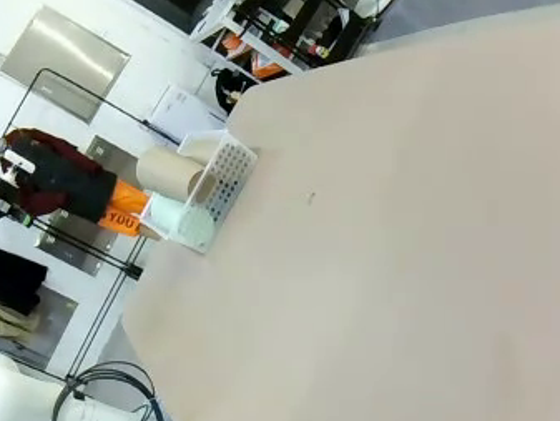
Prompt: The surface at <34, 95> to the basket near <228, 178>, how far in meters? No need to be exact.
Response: 3.6 meters

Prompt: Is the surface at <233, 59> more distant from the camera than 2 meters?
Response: Yes

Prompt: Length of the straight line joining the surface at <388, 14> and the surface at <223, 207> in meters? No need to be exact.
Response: 2.5 meters

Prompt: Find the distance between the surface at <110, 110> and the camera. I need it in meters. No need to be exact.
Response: 4.3 meters

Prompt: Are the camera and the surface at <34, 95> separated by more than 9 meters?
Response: No

